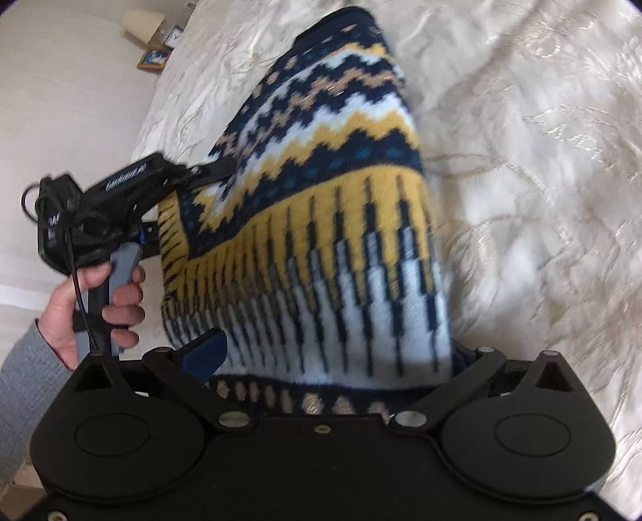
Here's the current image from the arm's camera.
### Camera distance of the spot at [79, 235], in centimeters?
That's 18.3 cm.

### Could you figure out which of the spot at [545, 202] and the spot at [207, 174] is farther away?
The spot at [207, 174], by depth.

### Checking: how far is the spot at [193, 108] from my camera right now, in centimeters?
Estimated at 40.6 cm.

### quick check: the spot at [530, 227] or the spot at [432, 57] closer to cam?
It's the spot at [530, 227].

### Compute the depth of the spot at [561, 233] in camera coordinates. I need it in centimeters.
Somewhere near 10.9 cm.

